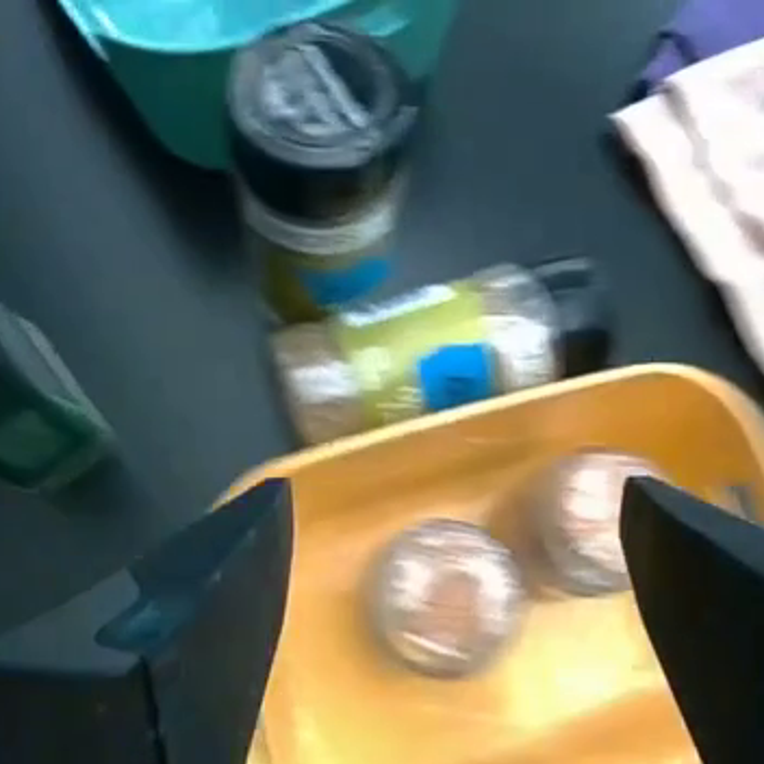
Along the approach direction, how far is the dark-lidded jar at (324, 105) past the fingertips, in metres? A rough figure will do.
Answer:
0.08m
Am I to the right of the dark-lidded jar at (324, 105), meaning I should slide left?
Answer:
yes
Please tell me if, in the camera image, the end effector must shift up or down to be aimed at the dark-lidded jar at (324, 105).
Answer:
up
